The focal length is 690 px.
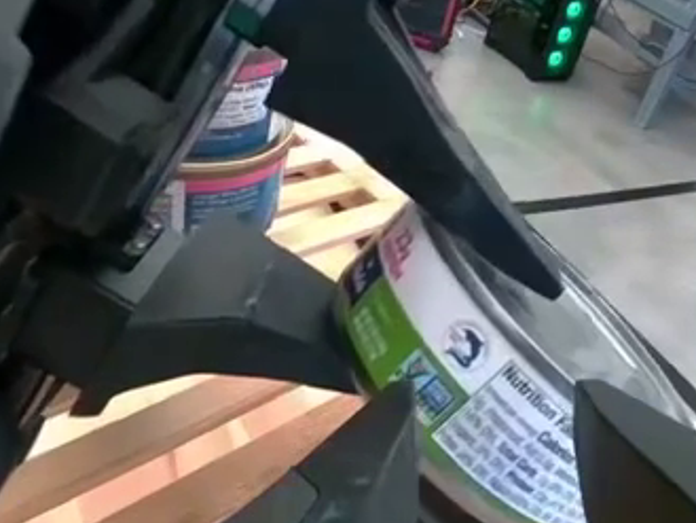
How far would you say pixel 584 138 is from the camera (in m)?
2.951

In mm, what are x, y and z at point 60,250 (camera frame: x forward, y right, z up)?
(136, -54, 2)

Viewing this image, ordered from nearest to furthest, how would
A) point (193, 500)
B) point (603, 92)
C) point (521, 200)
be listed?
point (193, 500) → point (521, 200) → point (603, 92)

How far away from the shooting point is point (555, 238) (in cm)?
227.7

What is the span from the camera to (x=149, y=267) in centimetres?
14.4

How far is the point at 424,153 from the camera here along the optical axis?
12.3 centimetres

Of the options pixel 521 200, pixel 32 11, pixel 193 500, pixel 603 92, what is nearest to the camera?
pixel 32 11

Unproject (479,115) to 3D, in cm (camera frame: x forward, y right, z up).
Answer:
(295.0, 56.8, 62.3)

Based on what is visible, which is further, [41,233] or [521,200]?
[521,200]

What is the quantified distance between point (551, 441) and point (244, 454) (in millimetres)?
108

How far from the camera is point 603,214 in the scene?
2451 millimetres

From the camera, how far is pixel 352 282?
146 millimetres

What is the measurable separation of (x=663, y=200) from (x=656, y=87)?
0.846 metres

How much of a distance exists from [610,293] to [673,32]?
1.878m

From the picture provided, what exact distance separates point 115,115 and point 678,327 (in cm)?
216.6

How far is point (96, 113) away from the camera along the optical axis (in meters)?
0.112

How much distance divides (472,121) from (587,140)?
20.37 inches

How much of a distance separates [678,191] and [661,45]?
1055 mm

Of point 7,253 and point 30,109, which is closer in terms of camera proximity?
point 30,109

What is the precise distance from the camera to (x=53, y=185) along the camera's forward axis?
116 millimetres

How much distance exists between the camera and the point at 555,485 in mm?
125

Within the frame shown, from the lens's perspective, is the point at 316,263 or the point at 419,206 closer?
the point at 419,206

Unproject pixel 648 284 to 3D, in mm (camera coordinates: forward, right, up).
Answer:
(2153, 981, -74)
